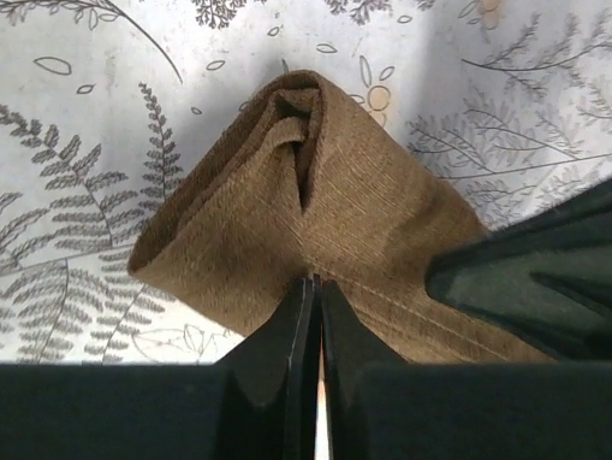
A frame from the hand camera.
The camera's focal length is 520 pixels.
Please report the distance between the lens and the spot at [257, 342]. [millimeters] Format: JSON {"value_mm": 96}
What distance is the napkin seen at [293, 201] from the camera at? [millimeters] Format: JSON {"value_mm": 149}
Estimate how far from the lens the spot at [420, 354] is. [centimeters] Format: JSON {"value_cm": 19.0}
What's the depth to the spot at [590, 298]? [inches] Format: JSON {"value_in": 5.9}
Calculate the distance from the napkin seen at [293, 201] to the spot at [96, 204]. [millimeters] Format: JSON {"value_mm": 58}
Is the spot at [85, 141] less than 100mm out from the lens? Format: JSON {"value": false}
